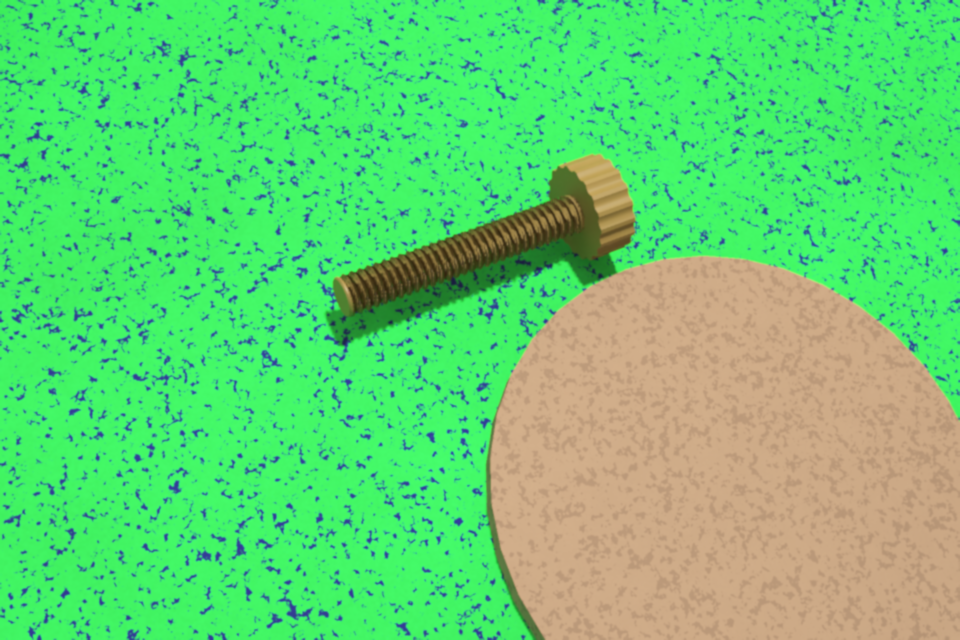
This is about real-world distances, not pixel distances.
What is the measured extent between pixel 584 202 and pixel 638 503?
0.187 ft

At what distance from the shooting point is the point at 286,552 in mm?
253

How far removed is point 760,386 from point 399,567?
0.078m

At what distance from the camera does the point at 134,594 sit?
24.5cm

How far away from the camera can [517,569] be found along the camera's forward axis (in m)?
0.256

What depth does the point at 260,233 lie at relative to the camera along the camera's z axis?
277mm

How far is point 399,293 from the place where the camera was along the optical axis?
0.877 ft

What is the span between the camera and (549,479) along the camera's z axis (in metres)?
0.264

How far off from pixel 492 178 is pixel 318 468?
0.232 ft

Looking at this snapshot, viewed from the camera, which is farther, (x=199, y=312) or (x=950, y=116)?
(x=950, y=116)

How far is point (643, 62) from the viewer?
1.027 ft

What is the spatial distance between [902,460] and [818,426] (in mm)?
18

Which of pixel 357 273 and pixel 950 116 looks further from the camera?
pixel 950 116

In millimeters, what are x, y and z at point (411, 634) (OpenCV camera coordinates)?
(-12, 54, 252)

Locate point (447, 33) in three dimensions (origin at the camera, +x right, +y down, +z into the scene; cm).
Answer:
(-0.7, -6.0, 30.5)

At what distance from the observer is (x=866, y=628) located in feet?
0.871

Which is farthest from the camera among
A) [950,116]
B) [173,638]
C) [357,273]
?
[950,116]
